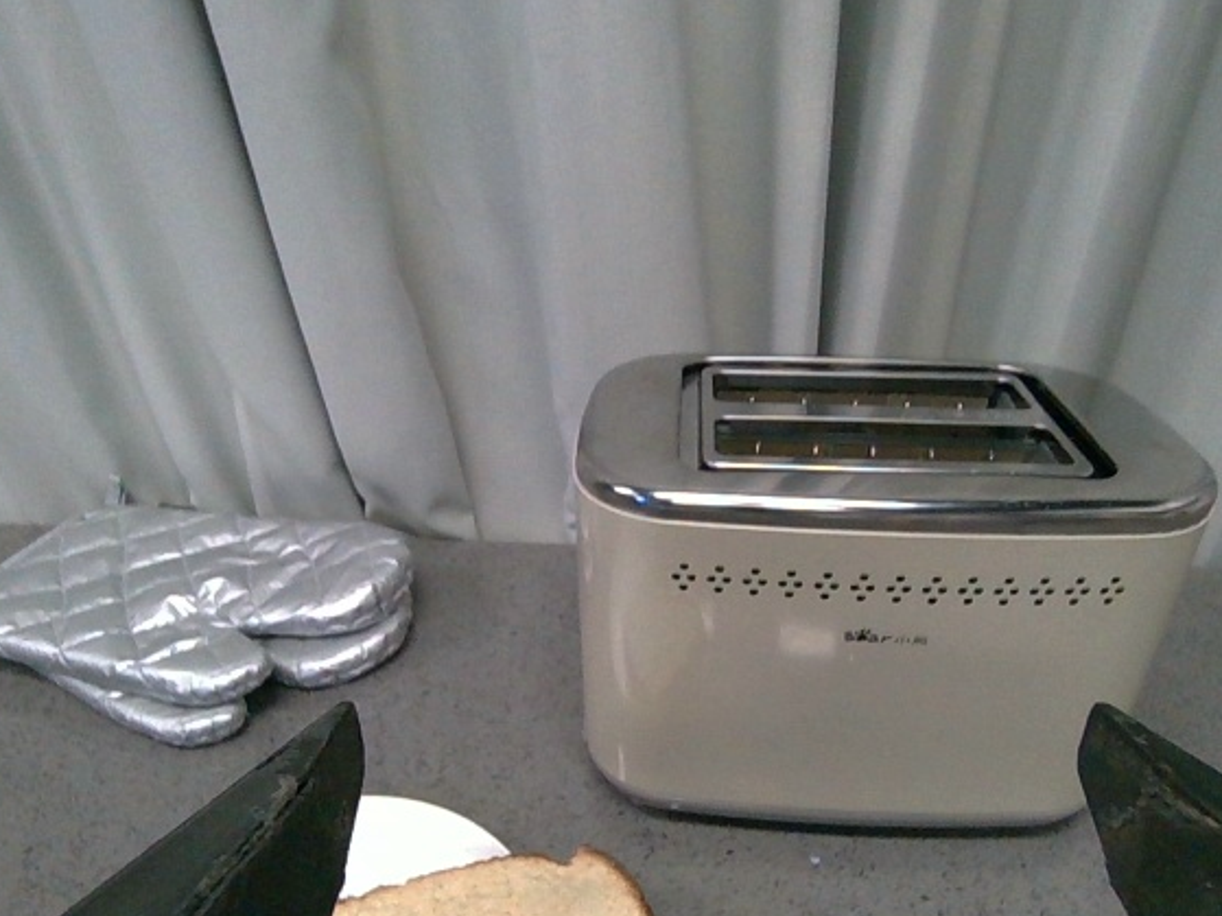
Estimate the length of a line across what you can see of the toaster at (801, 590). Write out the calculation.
Actual size ≈ 23.1 cm
Edge pixels: (580, 583), (1172, 602)
Size in pixels = √((1172 - 580)² + (602 - 583)²) = 592 px
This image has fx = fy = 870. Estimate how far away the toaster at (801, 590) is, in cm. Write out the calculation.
Distance from the camera = focal length × actual size / size in pixels = 870 × 23.1 / 592 = 33.9 cm
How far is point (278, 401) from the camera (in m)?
0.566
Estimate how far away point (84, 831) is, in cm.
41.1
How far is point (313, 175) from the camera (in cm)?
47.8
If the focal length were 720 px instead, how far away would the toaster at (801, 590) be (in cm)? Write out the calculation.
Distance from the camera = focal length × actual size / size in pixels = 720 × 23.1 / 592 = 28.1 cm
